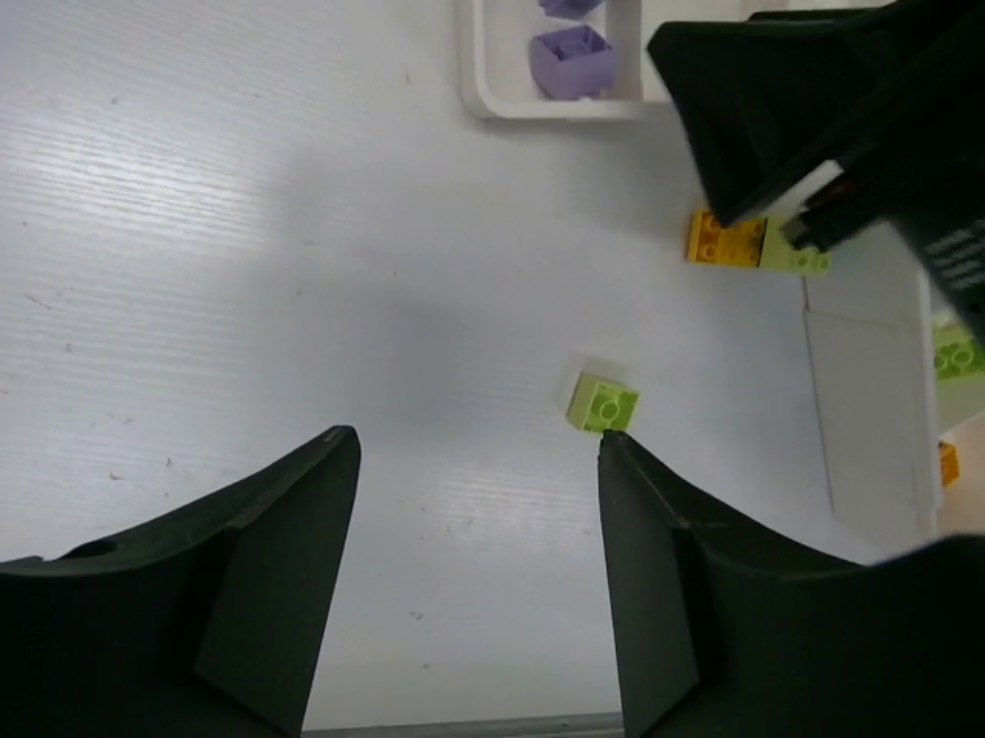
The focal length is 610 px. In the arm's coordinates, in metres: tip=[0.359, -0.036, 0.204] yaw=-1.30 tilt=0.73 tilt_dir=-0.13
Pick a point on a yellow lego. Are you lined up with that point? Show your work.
Yellow lego: at (713, 245)
Where the gripper would land if lowered vertically: (365, 332)
Offset right in the picture ≈ 0.202 m
Offset up in the picture ≈ 0.048 m
Picture right, in the arm's axes = (cos(yaw), sin(yaw)) = (cos(-1.30), sin(-1.30)) = (0.267, -0.964)
Picture up, in the arm's axes = (-sin(yaw), cos(yaw)) = (0.964, 0.267)
Move = offset right × picture right + offset up × picture up = 0.202 × (0.267, -0.964) + 0.048 × (0.964, 0.267) = (0.100, -0.182) m
Target = tip + move = (0.359, -0.036) + (0.100, -0.182) = (0.459, -0.218) m
Length of the move = √(0.100² + (-0.182)²) = 0.208 m
Lined up (within 0.02 m)? 0.208 ≥ 0.02, so no
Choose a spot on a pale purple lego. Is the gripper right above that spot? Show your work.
Pale purple lego: at (573, 62)
Where the gripper would land if lowered vertically: (365, 332)
Offset right in the picture ≈ 0.096 m
Offset up in the picture ≈ 0.133 m
Picture right, in the arm's axes = (cos(yaw), sin(yaw)) = (cos(-1.30), sin(-1.30)) = (0.267, -0.964)
Picture up, in the arm's axes = (-sin(yaw), cos(yaw)) = (0.964, 0.267)
Move = offset right × picture right + offset up × picture up = 0.096 × (0.267, -0.964) + 0.133 × (0.964, 0.267) = (0.154, -0.057) m
Target = tip + move = (0.359, -0.036) + (0.154, -0.057) = (0.513, -0.093) m
Length of the move = √(0.154² + (-0.057)²) = 0.164 m
Lined up (within 0.02 m)? 0.164 ≥ 0.02, so no
